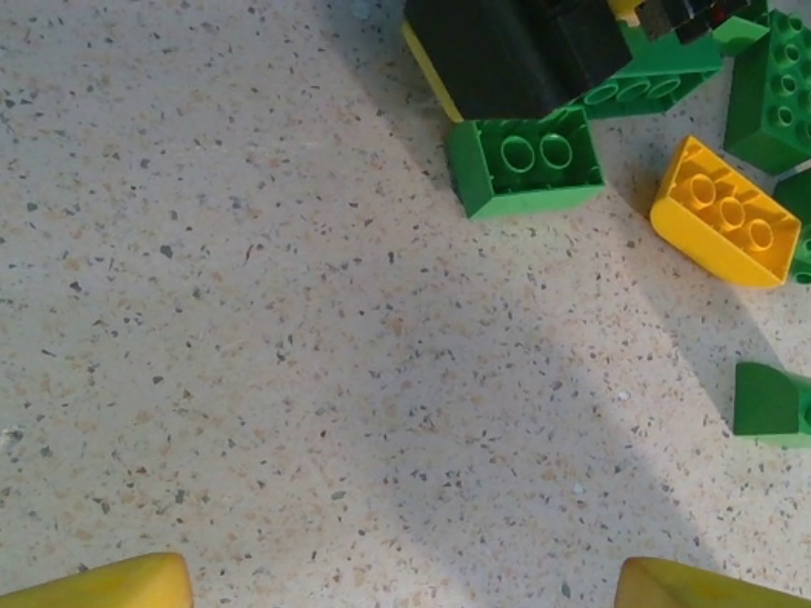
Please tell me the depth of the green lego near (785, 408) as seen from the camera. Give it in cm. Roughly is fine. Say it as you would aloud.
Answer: twenty-three centimetres
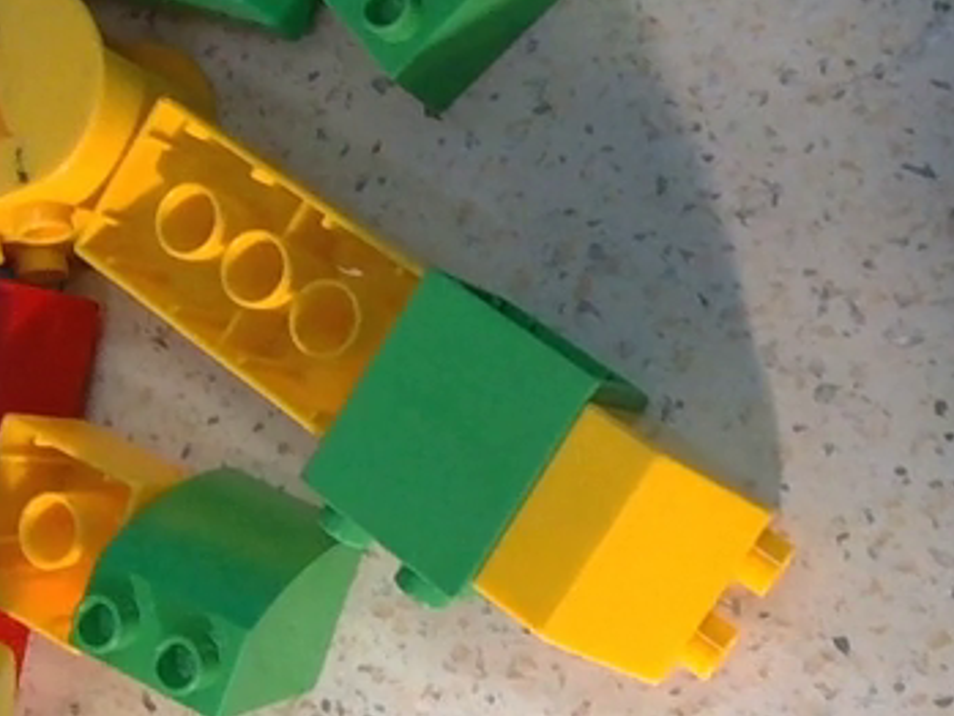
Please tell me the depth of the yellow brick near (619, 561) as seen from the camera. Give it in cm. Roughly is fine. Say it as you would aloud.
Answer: fifteen centimetres
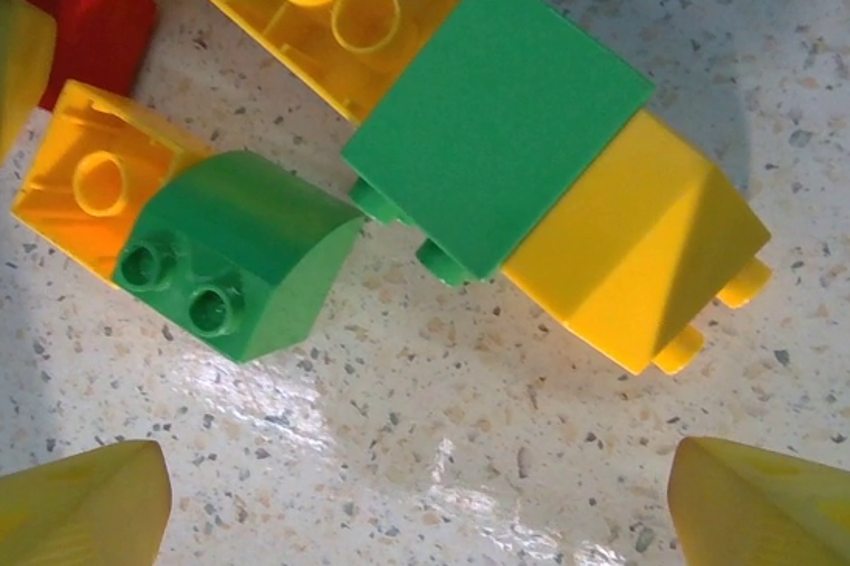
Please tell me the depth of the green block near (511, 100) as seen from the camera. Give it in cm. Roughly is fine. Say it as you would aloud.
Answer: nine centimetres
